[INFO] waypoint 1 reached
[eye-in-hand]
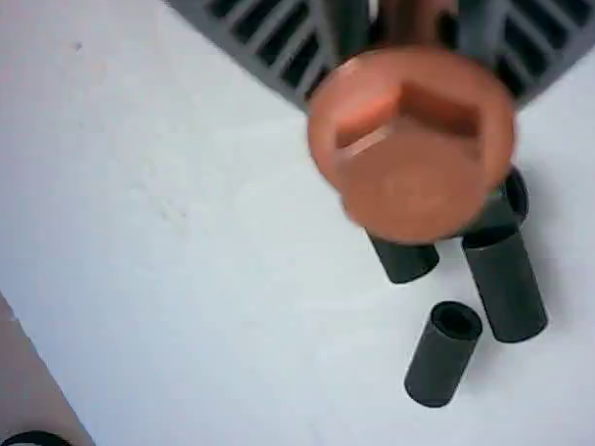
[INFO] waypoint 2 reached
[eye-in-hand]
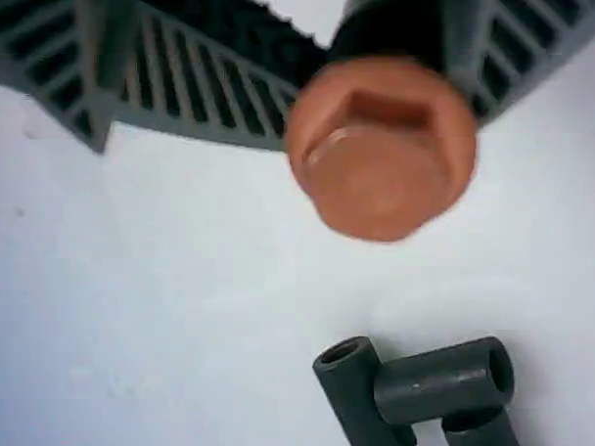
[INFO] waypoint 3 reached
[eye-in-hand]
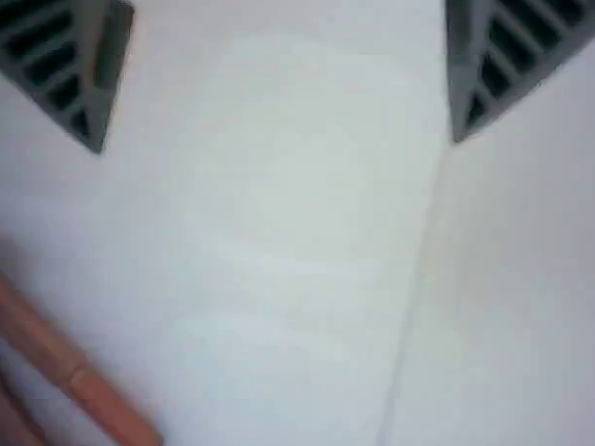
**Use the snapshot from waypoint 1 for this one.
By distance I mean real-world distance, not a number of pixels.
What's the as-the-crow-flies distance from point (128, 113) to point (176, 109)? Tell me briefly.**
Looks like 2.6 centimetres.

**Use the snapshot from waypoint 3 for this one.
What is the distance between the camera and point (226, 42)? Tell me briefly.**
Close to 23.8 centimetres.

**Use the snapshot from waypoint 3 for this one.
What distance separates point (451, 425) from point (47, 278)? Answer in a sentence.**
I'd say 20.3 centimetres.

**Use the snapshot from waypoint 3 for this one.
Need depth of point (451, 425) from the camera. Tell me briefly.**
19.9 centimetres, roughly.

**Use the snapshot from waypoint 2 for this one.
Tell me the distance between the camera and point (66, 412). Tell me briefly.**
Somewhere near 17.4 centimetres.

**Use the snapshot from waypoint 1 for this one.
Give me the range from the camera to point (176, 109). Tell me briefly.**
23.1 centimetres.

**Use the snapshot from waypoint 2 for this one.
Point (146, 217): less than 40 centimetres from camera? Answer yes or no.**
Yes

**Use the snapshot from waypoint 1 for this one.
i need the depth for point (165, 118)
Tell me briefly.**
23.2 centimetres.

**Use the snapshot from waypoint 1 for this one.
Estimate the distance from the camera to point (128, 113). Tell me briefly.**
Close to 23.3 centimetres.

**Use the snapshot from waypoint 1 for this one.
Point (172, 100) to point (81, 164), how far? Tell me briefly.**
6.0 centimetres or so.

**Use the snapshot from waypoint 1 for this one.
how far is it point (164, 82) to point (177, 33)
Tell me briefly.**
Around 2.5 centimetres.

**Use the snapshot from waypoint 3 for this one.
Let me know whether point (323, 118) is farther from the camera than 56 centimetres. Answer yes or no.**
No

